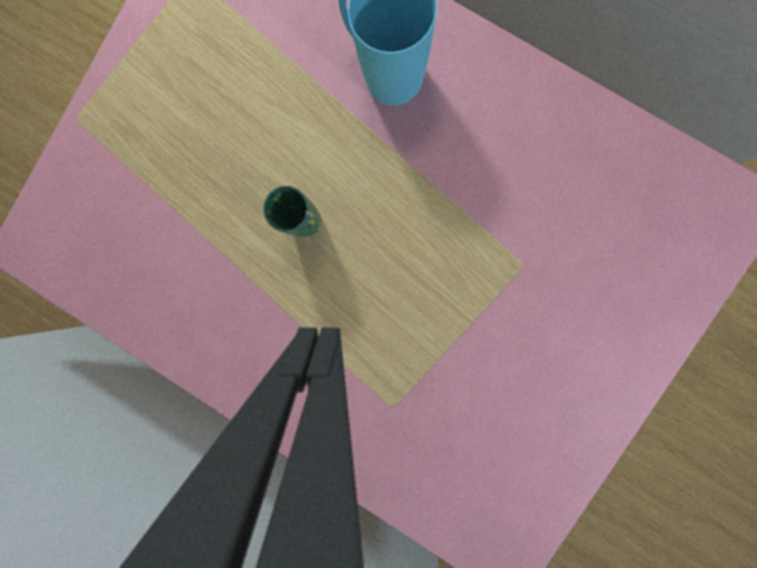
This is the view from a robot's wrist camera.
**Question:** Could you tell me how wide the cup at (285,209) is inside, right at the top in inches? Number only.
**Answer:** 2

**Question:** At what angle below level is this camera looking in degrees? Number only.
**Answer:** 86

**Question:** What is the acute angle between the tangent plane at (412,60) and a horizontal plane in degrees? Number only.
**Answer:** 89

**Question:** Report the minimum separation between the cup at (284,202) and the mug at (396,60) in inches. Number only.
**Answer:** 7

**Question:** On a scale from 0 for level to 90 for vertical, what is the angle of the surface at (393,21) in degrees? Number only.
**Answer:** 86

